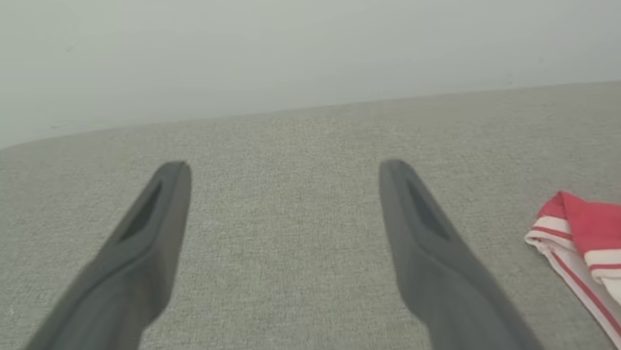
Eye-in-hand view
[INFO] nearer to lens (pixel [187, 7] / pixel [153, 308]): pixel [153, 308]
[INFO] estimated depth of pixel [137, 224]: 87mm
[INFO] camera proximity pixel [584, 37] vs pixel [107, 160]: pixel [107, 160]
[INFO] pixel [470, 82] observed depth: 654mm
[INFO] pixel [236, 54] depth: 629mm
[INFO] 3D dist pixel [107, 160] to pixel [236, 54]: 261mm
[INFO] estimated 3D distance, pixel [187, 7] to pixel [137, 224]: 570mm
